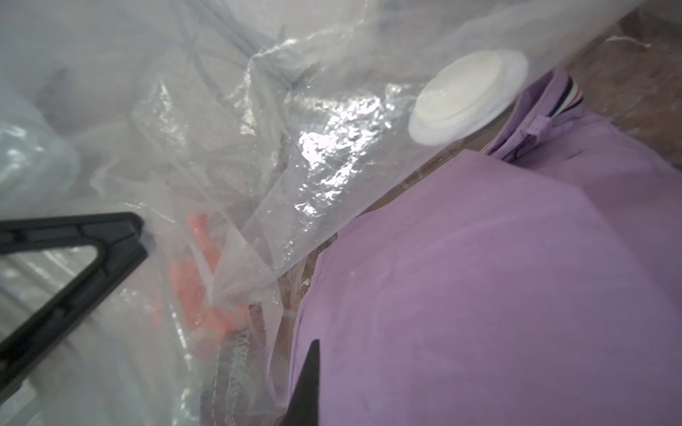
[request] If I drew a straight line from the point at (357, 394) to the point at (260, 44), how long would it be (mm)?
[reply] 725mm
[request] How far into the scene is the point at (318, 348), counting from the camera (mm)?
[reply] 91mm
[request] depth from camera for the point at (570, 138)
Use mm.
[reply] 172mm
